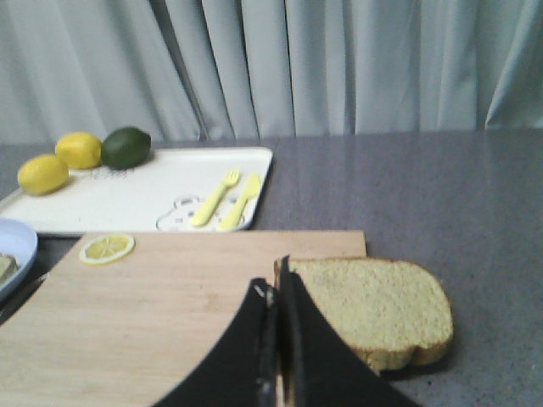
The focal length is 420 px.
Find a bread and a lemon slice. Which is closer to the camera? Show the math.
Bread: at (373, 307), depth ~ 34.0 cm
Lemon slice: at (107, 248), depth ~ 47.2 cm
Compare the depths: 34.0 < 47.2
Closer to the camera: bread
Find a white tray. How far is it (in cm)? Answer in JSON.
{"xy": [145, 198], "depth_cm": 60.4}
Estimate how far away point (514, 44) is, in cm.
67.9
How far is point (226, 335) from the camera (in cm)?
8.3
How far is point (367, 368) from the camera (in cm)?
7.1
